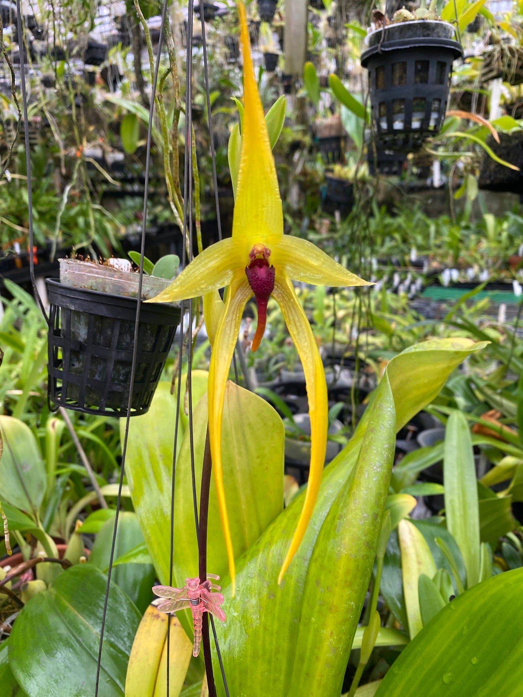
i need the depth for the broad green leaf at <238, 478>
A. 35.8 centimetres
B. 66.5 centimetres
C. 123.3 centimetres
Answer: A
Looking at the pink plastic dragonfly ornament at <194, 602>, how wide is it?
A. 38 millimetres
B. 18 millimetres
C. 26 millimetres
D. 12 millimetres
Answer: A
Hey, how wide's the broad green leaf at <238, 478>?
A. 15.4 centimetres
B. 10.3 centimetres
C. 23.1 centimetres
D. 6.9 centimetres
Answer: B
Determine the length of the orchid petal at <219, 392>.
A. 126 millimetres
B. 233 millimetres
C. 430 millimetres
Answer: A
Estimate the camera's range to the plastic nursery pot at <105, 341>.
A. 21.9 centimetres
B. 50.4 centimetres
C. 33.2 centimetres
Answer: C
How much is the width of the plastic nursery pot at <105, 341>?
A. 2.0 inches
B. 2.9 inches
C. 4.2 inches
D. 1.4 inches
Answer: B
